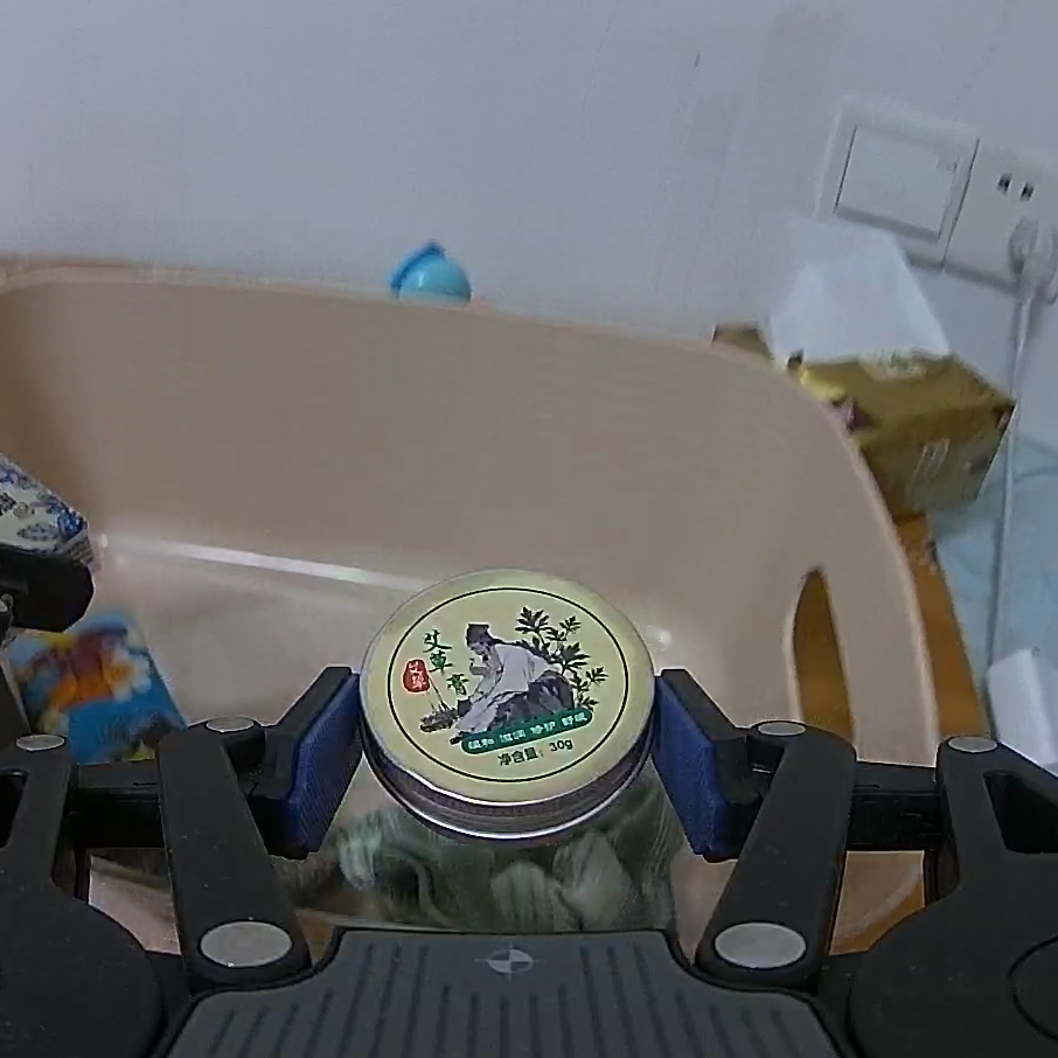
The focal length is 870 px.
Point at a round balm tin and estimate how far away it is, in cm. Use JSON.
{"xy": [506, 693], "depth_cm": 13.4}
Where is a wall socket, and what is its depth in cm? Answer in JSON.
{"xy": [1013, 187], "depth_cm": 44.5}
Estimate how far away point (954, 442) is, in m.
0.38
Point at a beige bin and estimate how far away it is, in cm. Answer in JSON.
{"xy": [279, 461], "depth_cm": 31.6}
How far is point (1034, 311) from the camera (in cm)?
48.9
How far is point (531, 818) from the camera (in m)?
0.12
